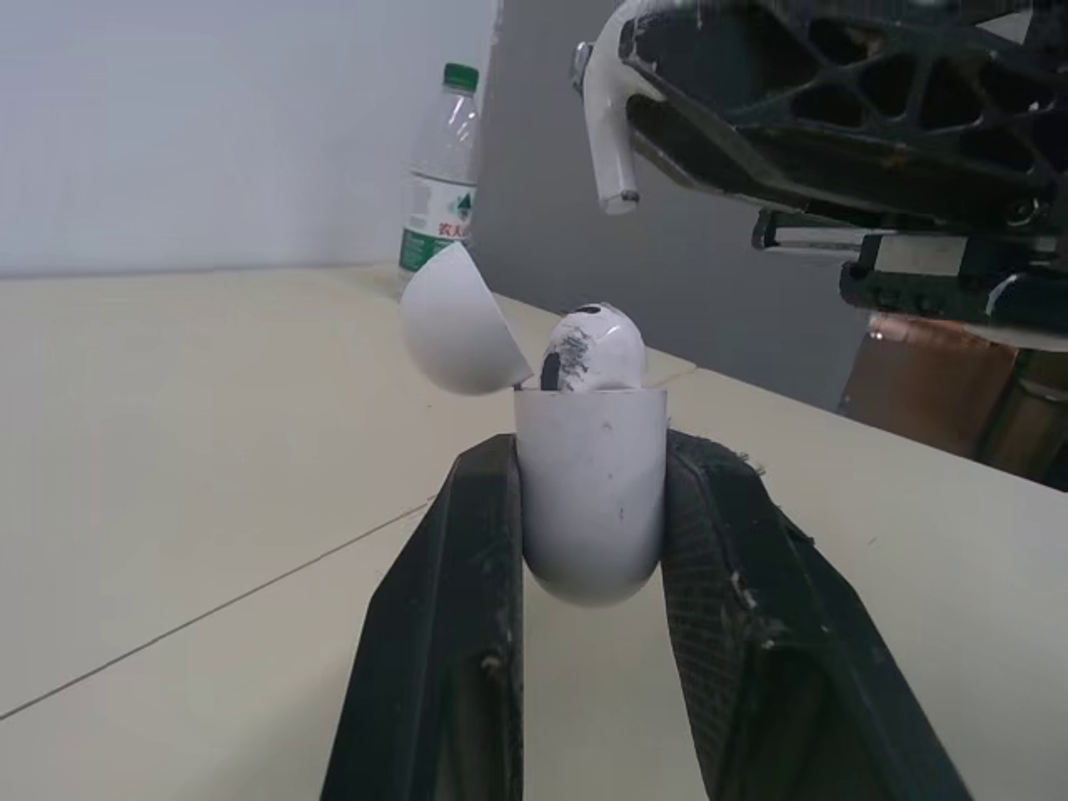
Query: what depth is the lid at pixel (x=456, y=321) at
Roughly is fine.
Result: Approx. 90 millimetres.
Query: How far would I have to move to get from the white case at pixel (x=588, y=493) to the seated bud at pixel (x=591, y=347) in a straight line? Roughly is fine.
Result: Approx. 18 millimetres.
Query: depth from camera for the white case at pixel (x=588, y=493)
Roughly is fine.
Result: Approx. 79 millimetres.
